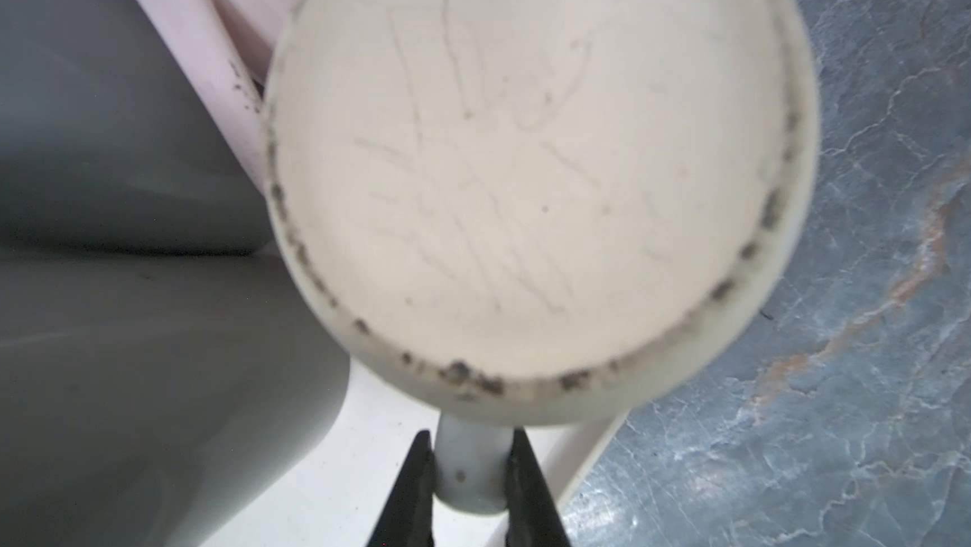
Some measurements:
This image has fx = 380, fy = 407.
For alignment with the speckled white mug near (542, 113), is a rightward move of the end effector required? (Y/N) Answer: Y.
